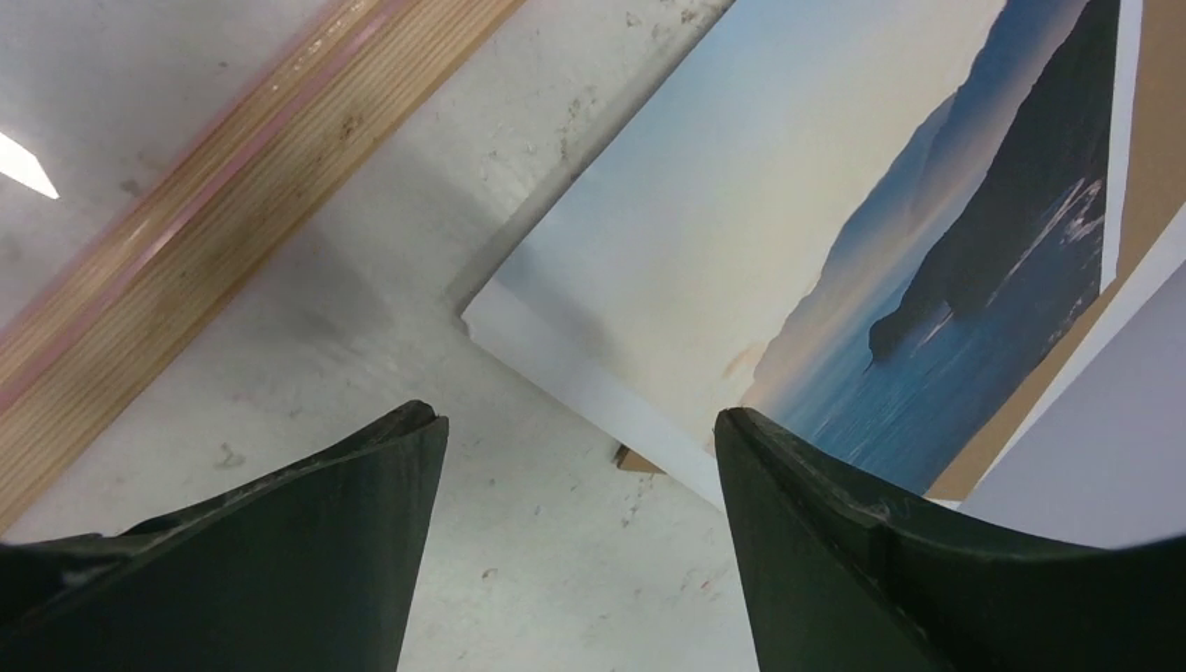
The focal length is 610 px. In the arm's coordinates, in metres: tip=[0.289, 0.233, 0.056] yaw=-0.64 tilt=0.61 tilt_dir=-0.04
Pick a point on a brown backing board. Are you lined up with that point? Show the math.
Brown backing board: at (84, 356)
Where the gripper would land if lowered straight down: (506, 333)
Error right in the image: about -0.095 m
Error up in the image: about 0.023 m (measured parallel to the ground, though from here the point appears below the landing spot)
Image right, in the arm's axes = (cos(yaw), sin(yaw)) = (cos(-0.64), sin(-0.64)) = (0.802, -0.597)
Image up, in the arm's axes = (-sin(yaw), cos(yaw)) = (0.597, 0.802)
Move = error right * image right + error up * image up = -0.095 * (0.802, -0.597) + 0.023 * (0.597, 0.802) = (-0.062, 0.075) m
Target = tip + move = (0.289, 0.233) + (-0.062, 0.075) = (0.227, 0.308) m
Length of the move = sqrt((-0.062)^2 + 0.075^2) = 0.097 m
Lined up (within 0.02 m)? 0.097 >= 0.02, so no
